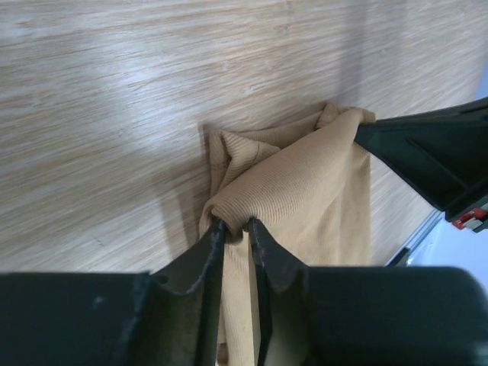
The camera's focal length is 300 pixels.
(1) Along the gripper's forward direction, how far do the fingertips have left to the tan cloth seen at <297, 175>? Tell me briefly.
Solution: 30 millimeters in the pointing direction.
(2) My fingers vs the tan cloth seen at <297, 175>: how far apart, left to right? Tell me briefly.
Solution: Something like 34 millimeters right.
